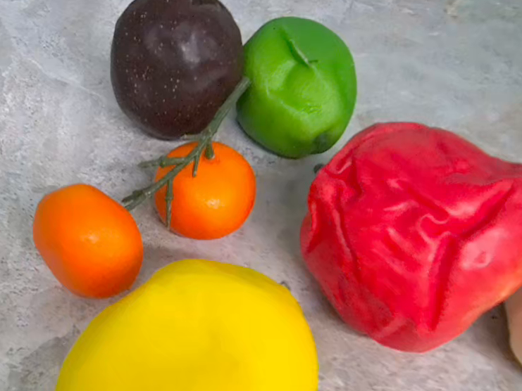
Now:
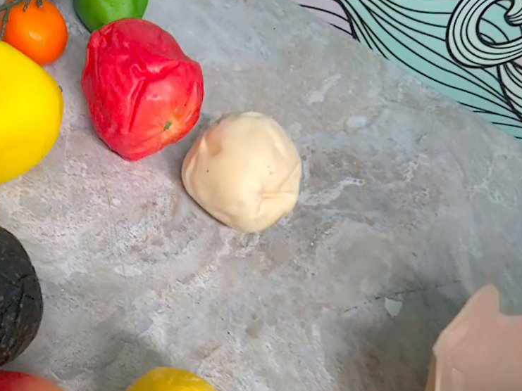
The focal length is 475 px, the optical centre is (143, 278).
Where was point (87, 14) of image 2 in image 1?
[268, 133]
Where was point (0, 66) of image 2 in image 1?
[208, 322]
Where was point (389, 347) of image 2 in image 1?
out of view
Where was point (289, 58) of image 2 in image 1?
out of view
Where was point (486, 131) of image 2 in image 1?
out of view
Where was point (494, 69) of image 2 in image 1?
out of view
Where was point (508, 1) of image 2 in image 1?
out of view
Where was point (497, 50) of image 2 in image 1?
out of view
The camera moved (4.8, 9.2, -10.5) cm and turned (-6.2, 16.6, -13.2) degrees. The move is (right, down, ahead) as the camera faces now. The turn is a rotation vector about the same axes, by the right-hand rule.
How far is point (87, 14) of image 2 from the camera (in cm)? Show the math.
Match in image 1: (268, 133)
Lens distortion: small, but non-square pixels can throw off triangulation
Estimated depth ≈ 32.8 cm
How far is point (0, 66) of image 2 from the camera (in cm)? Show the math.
Match in image 1: (208, 322)
Lens distortion: small, but non-square pixels can throw off triangulation
Estimated depth ≈ 22.6 cm
